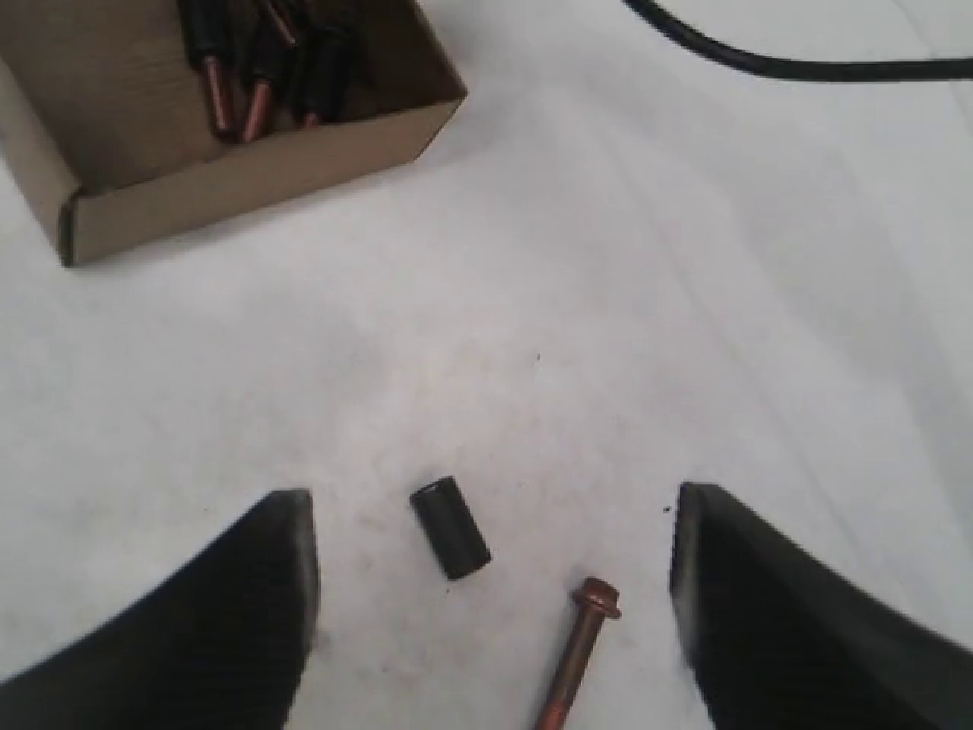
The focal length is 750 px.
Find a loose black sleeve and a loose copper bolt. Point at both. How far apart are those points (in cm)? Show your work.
Loose black sleeve: at (452, 526), depth ≈ 27.1 cm
Loose copper bolt: at (576, 659), depth ≈ 28.4 cm
Offset across the image ≈ 7.0 cm
Depth offset = 28.4 - 27.1 = 1.3 cm
Distance = √(offset across the image² + depth offset²) = √(7.0² + 1.3²) = 7.1 cm
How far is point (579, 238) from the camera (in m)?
0.372
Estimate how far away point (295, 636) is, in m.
0.107
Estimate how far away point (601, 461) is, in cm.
33.0
